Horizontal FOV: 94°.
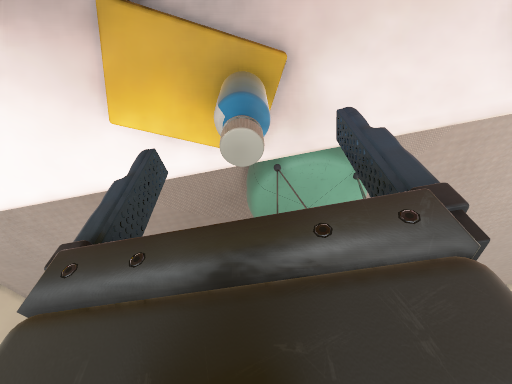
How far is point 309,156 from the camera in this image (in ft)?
2.889

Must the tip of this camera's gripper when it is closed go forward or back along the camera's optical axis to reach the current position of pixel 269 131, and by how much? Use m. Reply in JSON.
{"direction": "forward", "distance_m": 0.076}

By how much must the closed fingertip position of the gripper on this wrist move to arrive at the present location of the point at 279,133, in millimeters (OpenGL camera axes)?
(29, 25, -78)

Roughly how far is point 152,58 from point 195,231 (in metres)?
0.160

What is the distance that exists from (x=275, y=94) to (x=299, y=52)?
0.036 m

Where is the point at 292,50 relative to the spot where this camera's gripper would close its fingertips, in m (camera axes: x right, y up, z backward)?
(0.034, 0.078, -0.034)

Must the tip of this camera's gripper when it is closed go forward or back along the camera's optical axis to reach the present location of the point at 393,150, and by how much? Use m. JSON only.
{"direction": "back", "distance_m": 0.052}

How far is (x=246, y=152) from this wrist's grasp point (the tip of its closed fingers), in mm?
23

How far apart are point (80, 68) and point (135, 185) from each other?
0.135 meters

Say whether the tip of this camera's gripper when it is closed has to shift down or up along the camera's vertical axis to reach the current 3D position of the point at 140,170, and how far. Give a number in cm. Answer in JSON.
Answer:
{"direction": "down", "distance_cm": 1.9}

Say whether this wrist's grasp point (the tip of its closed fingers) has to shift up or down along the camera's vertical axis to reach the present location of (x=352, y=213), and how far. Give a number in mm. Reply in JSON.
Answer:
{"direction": "down", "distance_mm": 36}

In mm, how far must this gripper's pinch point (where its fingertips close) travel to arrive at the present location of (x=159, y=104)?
94

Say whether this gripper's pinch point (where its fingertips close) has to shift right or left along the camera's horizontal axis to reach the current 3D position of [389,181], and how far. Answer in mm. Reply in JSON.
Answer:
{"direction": "right", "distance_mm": 55}

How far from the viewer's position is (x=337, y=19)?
6.75 inches

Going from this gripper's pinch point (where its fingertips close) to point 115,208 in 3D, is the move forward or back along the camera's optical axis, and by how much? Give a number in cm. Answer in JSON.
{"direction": "back", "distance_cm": 4.1}

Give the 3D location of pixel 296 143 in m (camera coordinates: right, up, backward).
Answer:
(0.040, 0.048, -0.236)

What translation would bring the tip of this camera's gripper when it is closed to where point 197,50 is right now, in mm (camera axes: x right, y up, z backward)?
(-35, 70, -21)

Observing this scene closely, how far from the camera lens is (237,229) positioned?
66 mm

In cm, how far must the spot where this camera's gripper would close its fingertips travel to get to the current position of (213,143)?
7.7

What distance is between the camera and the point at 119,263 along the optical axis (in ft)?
0.216
